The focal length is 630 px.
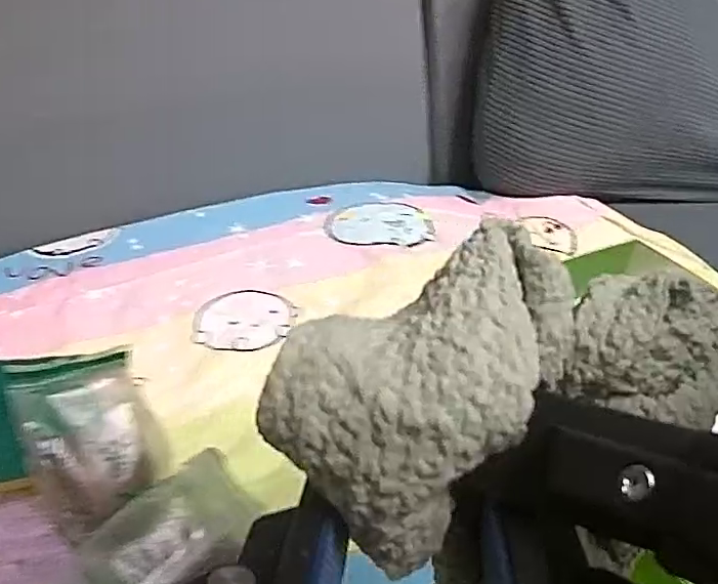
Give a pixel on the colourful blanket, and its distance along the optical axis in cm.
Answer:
[213, 294], 48.4 cm

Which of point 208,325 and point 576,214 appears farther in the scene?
point 576,214

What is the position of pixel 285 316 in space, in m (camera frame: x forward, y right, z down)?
(0.452, -0.053, 0.017)

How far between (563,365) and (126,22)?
60.4 cm

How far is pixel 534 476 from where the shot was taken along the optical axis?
0.082 meters

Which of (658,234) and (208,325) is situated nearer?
(208,325)

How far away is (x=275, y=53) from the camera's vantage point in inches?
24.76

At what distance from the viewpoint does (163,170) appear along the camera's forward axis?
0.621 metres

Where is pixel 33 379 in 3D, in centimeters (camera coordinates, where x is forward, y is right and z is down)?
(25.7, -14.9, 3.8)

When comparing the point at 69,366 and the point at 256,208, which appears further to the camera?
the point at 256,208

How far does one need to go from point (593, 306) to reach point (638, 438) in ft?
0.110

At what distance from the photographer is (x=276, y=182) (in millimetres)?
672

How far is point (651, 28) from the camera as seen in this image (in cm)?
54.9

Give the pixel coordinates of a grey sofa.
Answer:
(111, 48)

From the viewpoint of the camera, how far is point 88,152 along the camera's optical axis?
58.5cm

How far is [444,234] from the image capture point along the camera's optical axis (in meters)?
0.563

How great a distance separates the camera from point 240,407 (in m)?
0.368

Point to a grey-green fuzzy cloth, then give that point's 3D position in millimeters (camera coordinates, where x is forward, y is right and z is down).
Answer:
(418, 397), at (86, 8, 15)

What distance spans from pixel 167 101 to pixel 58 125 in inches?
4.53

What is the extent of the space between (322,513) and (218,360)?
1.093 ft
